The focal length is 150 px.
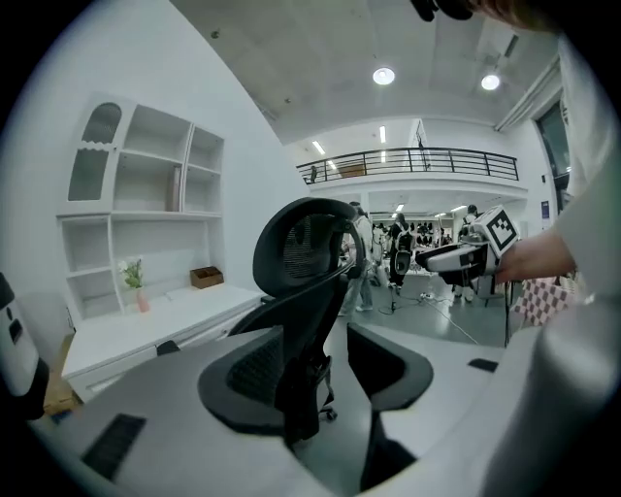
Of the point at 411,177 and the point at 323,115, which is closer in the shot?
the point at 411,177

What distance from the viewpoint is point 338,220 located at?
0.303 meters

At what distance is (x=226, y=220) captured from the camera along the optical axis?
103.0 cm

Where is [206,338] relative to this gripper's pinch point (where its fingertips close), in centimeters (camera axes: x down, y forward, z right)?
(35.2, 40.4, -48.4)

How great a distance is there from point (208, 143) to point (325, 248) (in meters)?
1.289

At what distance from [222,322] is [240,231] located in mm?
798

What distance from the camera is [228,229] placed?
1.062 metres

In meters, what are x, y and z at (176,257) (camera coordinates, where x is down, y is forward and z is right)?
(0.063, 0.806, -0.949)

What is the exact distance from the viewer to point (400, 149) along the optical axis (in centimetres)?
355.0

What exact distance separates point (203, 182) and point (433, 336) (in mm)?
2789

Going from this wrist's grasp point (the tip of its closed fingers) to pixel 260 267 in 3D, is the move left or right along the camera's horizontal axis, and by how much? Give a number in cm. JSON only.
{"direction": "left", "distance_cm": 9.0}

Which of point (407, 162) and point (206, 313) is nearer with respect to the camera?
point (206, 313)

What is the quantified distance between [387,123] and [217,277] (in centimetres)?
714.5

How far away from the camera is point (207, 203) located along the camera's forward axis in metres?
0.997

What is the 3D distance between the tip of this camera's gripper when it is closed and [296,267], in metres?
0.156

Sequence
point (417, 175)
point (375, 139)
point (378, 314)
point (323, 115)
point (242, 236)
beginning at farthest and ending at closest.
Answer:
1. point (375, 139)
2. point (323, 115)
3. point (417, 175)
4. point (378, 314)
5. point (242, 236)

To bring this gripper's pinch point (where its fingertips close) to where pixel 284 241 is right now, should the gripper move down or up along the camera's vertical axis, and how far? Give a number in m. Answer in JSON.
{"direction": "up", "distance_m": 0.066}

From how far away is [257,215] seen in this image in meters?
1.413

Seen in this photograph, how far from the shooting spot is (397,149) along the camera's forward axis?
361.3cm

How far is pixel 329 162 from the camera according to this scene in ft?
16.199

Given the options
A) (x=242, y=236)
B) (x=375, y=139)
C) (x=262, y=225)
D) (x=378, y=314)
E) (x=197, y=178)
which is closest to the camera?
(x=197, y=178)

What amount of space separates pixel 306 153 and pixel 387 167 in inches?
176.70

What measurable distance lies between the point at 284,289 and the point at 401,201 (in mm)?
5836

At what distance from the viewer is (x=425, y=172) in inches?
128.64

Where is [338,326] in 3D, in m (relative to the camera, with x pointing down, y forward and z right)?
(1.000, 1.729, 0.338)

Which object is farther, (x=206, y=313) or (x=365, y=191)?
(x=365, y=191)

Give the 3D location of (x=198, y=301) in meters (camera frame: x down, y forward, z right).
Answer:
(0.299, 0.680, -0.641)
